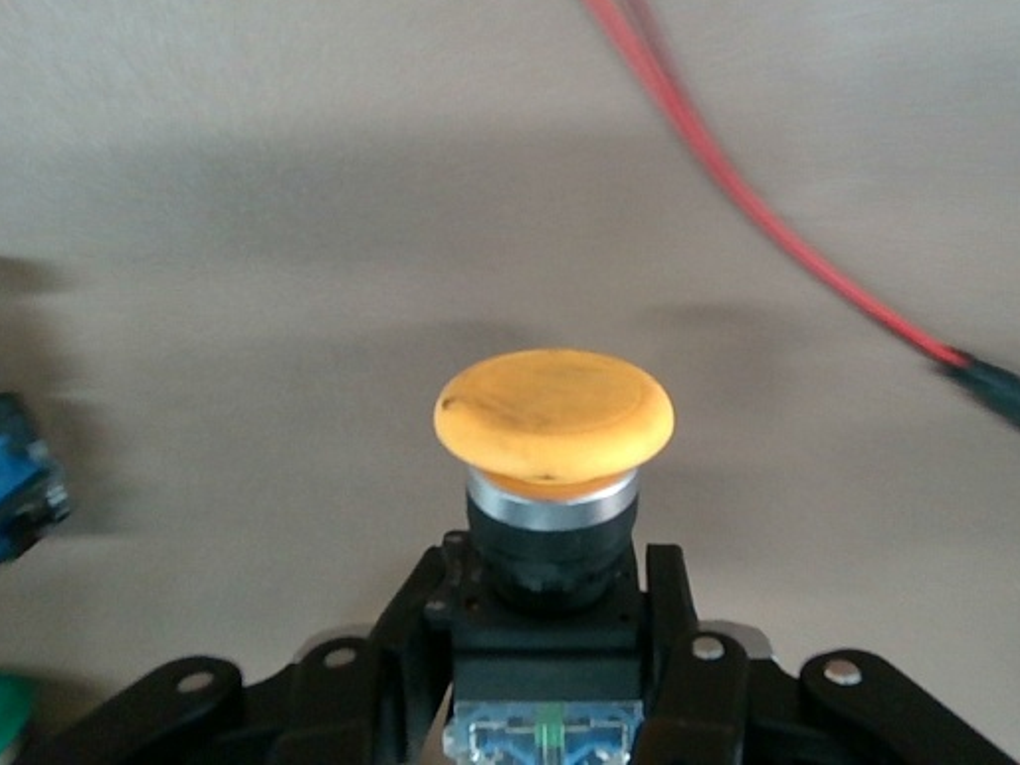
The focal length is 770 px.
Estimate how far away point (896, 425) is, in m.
0.186
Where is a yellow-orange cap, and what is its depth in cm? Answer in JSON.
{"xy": [551, 415], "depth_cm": 12.2}
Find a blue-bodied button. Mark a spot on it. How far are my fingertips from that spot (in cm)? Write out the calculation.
Where the fingertips would meet: pixel (552, 588), depth ≈ 16.4 cm
Blue-bodied button: pixel (0, 490), depth ≈ 19.2 cm
Forward = object depth - fingertip depth = 19.2 - 16.4 = 2.8 cm
Right of the fingertips ≈ -14.1 cm
Down from the fingertips ≈ -1.4 cm
Total distance = √(forward² + right² + down²) = √(2.8² + (-14.1)² + (-1.4)²) = 14.4 cm
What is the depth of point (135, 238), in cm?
18.6
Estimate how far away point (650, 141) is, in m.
0.170
